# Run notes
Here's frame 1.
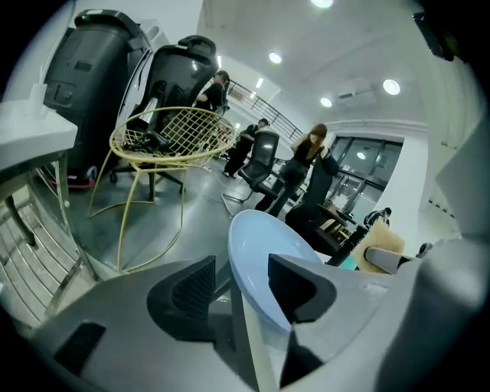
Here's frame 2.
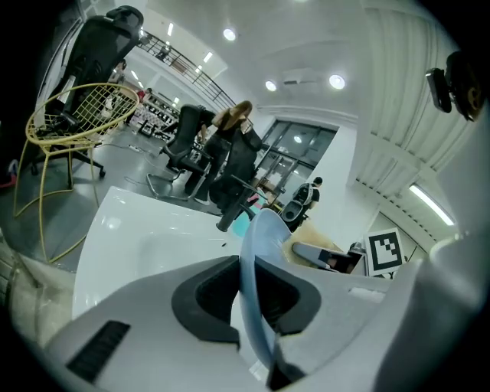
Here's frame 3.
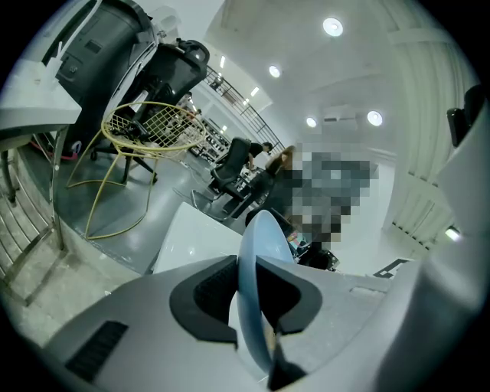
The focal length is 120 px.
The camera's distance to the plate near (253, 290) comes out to 0.08 meters.
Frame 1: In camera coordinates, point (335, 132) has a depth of 4.14 meters.
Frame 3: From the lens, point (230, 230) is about 0.41 meters away.
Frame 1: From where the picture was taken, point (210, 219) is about 0.99 meters away.
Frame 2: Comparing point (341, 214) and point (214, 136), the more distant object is point (341, 214).
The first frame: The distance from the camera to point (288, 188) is 1.31 meters.
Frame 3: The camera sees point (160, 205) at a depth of 0.88 meters.
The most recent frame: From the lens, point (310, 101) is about 3.66 meters away.
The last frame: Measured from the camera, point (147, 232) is 0.60 meters away.
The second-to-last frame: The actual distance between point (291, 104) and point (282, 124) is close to 1.04 meters.
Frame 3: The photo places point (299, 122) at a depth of 4.94 meters.
